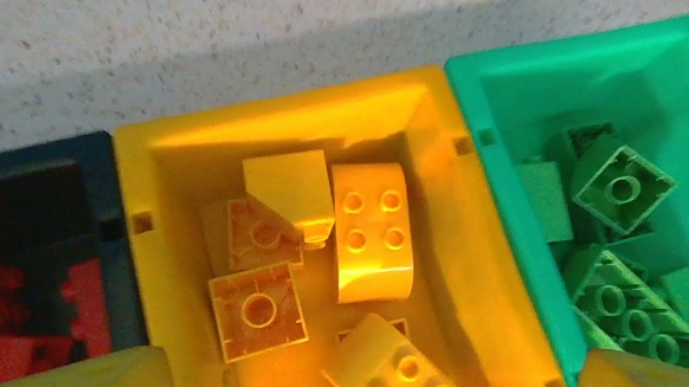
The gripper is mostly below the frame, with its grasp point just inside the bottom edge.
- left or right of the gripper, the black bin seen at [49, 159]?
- Measured against the claw, the black bin seen at [49, 159] lies left.
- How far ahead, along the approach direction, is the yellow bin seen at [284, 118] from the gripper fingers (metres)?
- The along-axis distance from the fingertips to the yellow bin seen at [284, 118] works out to 0.097 metres.
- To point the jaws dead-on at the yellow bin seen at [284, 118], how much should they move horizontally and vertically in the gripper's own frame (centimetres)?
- The alignment correction needed for the yellow bin seen at [284, 118] in gripper coordinates is 3.3 centimetres left and 2.4 centimetres up.
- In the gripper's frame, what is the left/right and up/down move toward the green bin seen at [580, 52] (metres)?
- The sideways and vertical offset from the gripper's axis to the green bin seen at [580, 52] is 0.083 metres right and 0.044 metres up.
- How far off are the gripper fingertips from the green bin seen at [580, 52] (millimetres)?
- The green bin seen at [580, 52] sits 158 millimetres from the gripper's fingertips.
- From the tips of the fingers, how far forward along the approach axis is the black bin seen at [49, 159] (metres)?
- Measured along the approach axis, the fingertips are short of the black bin seen at [49, 159] by 0.070 metres.
